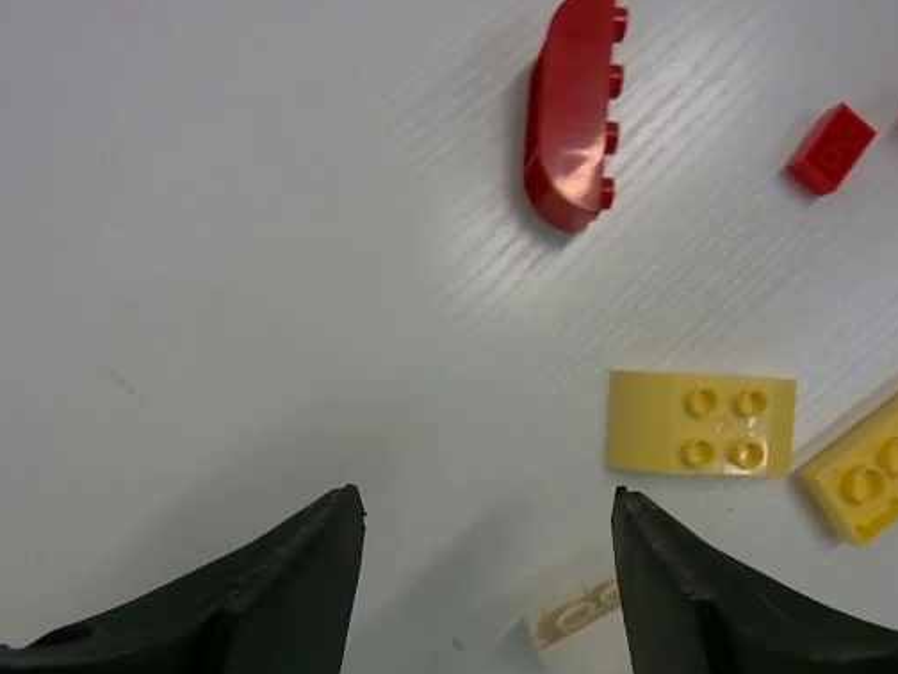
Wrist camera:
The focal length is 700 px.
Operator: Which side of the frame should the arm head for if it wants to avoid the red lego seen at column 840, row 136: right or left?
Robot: left
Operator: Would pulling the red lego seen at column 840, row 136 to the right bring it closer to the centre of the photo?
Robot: no
